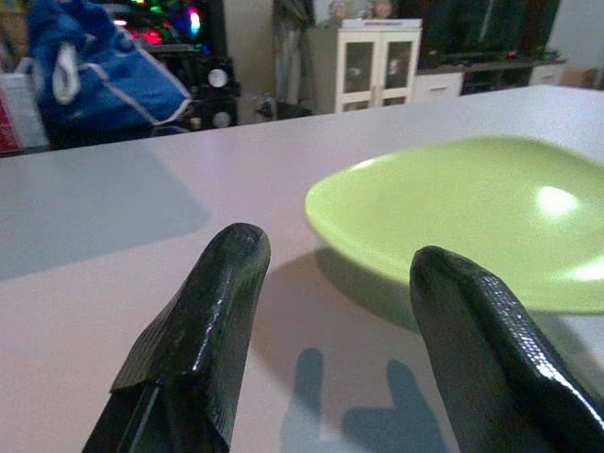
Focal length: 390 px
**Question:** Identify whichever of the spot at (435,299) and the spot at (131,248) lies farther from the camera. Reply in plain English.
**Answer:** That's the spot at (131,248).

**Question:** Is the spot at (195,214) more than 0.9 metres from where the picture was taken? Return a boolean.
**Answer:** false

**Question:** How far is the spot at (150,95) from me, looking through this camera? Reply in plain English.
**Answer:** It's 0.783 metres away.

**Question:** Estimate how far from the lens the spot at (493,362) is. Reply in plain English.
**Answer:** I'd estimate 0.063 metres.

**Question:** The spot at (7,155) vs the spot at (341,357): is the first one nearer the camera? Return a boolean.
**Answer:** false

